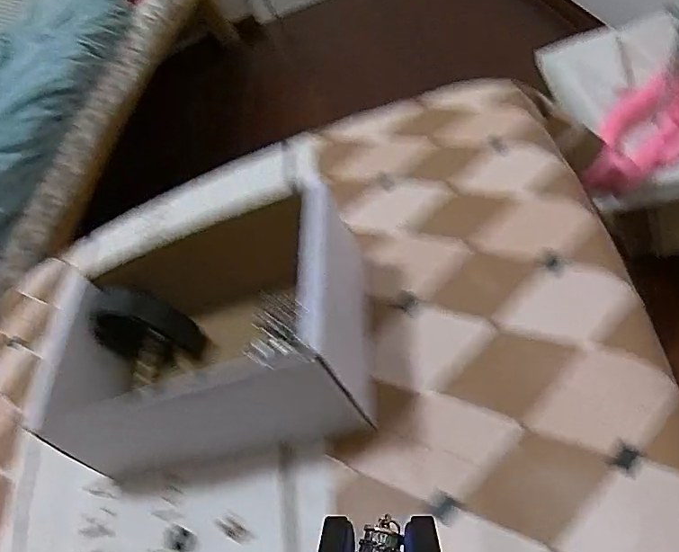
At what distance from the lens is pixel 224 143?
157.6 centimetres

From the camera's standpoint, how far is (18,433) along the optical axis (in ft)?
1.255

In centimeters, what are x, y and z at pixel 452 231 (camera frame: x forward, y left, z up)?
(32.9, -6.7, 2.8)

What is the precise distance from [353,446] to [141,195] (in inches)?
58.67

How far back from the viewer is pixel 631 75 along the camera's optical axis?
30.69 inches

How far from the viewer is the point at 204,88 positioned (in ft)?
6.537

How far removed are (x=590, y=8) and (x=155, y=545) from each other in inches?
56.95

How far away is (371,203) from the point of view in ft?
1.238

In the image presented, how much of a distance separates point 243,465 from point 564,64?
85.5 centimetres

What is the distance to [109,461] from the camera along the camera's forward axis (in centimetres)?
28.9

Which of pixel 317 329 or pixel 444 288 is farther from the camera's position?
pixel 444 288

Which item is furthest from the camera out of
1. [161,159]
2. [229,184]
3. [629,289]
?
[161,159]

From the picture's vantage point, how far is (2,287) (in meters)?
0.629

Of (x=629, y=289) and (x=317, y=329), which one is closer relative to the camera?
(x=317, y=329)

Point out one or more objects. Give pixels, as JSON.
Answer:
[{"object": "thin silver chain", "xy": [382, 543]}]

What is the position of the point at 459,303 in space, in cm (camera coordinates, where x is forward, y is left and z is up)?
(29.2, -6.3, -1.4)

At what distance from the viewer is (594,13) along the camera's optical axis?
118.0 centimetres

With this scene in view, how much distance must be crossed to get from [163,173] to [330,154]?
1.306 m
